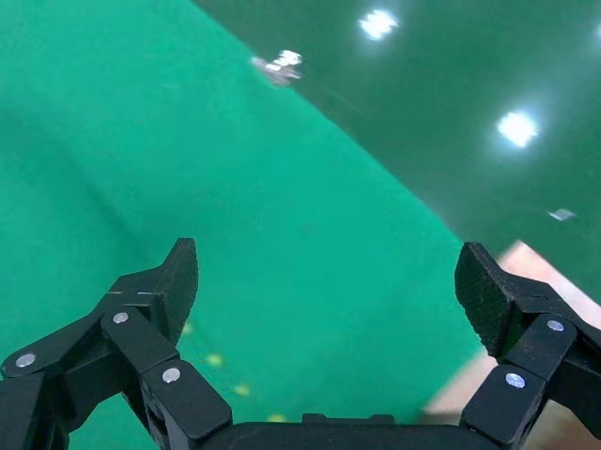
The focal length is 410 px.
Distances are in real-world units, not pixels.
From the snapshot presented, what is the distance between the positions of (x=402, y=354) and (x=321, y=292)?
116 mm

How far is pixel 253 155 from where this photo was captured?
58.3 centimetres

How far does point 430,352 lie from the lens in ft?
1.501

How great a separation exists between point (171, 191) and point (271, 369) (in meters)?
0.275

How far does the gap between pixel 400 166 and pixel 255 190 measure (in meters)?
0.206

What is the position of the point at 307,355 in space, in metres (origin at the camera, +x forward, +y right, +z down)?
(0.462, 0.008, 0.148)

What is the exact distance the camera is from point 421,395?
0.439 metres

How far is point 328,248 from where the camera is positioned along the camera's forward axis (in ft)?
1.697

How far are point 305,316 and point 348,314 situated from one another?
5.1 cm

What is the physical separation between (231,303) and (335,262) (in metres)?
0.136

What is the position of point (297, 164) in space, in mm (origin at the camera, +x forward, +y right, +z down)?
(572, -5, -84)

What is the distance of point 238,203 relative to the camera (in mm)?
552

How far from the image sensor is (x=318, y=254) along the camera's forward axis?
20.27 inches

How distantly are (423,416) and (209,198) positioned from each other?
37.1cm

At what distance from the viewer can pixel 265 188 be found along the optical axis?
0.560 m

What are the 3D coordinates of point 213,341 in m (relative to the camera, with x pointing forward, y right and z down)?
(0.475, -0.101, 0.136)

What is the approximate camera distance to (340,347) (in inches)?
18.19

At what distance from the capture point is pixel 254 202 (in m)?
0.552
